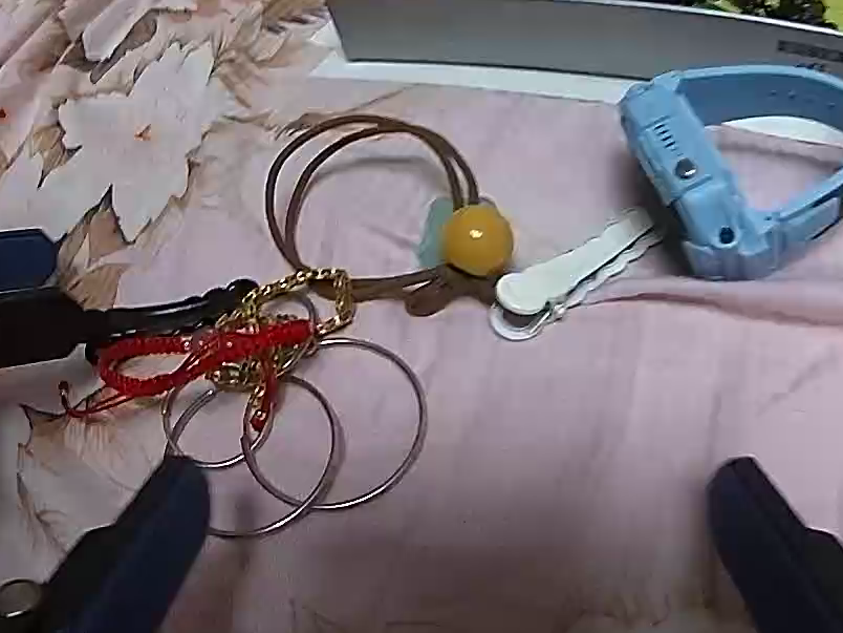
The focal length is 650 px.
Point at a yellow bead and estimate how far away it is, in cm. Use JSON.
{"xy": [478, 241], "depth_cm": 15.3}
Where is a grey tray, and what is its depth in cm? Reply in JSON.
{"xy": [618, 38], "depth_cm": 19.7}
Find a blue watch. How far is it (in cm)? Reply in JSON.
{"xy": [734, 241], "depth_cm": 13.5}
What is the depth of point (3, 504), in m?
0.135
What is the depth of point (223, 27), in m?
0.268
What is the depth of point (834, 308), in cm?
13.8
